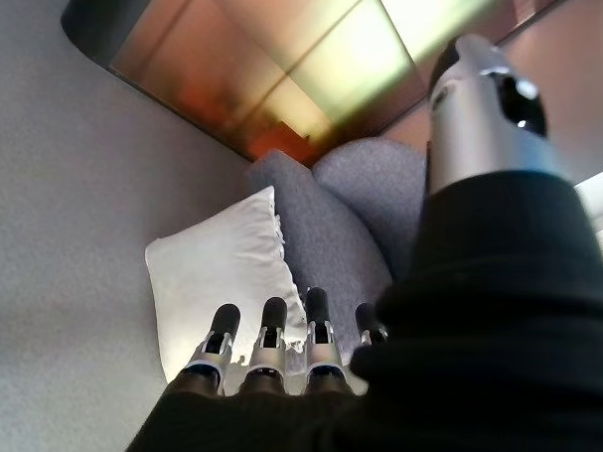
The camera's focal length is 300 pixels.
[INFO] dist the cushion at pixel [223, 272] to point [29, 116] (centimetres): 69.5
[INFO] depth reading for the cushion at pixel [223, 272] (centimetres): 67.2
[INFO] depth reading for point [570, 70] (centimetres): 123.0
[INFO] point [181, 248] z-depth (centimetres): 76.2
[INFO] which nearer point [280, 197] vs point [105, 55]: point [280, 197]
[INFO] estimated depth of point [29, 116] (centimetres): 80.4
